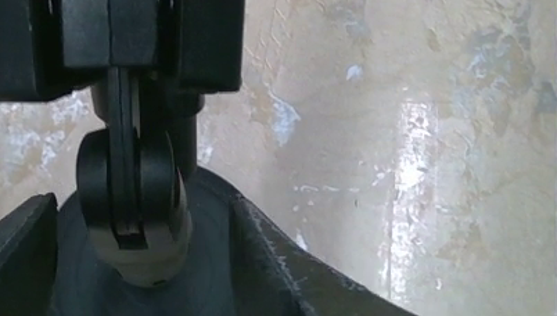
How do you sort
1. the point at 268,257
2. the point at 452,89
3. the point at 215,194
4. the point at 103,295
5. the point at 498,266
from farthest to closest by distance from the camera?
the point at 452,89, the point at 498,266, the point at 215,194, the point at 103,295, the point at 268,257

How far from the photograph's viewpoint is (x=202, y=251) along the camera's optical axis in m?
0.28

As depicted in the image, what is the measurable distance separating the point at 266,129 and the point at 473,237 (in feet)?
0.36

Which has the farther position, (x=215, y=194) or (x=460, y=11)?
(x=460, y=11)

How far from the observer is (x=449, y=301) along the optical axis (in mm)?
299

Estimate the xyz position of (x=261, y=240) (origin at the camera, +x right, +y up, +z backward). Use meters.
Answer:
(-0.004, -0.015, -0.113)

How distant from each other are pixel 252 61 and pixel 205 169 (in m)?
0.07

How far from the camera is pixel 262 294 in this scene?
10.0 cm

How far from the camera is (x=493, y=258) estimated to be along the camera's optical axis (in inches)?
12.16

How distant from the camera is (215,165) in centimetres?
29.8

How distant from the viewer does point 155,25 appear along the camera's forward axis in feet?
0.28

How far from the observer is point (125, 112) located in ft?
0.30

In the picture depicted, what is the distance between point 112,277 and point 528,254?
19.8cm

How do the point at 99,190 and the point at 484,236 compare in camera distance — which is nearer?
the point at 99,190

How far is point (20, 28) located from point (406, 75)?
27.3cm

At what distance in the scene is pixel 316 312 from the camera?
0.08 m

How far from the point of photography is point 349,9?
337 mm

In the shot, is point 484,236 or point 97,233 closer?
point 97,233

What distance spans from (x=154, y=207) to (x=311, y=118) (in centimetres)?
21.6

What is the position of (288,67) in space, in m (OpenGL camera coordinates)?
(0.004, 0.048, -0.320)

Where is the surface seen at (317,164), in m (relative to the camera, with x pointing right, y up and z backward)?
(0.018, -0.003, -0.307)

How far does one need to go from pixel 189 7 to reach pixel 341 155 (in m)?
0.23

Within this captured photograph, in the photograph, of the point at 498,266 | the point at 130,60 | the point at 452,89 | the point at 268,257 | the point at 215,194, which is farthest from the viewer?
the point at 452,89
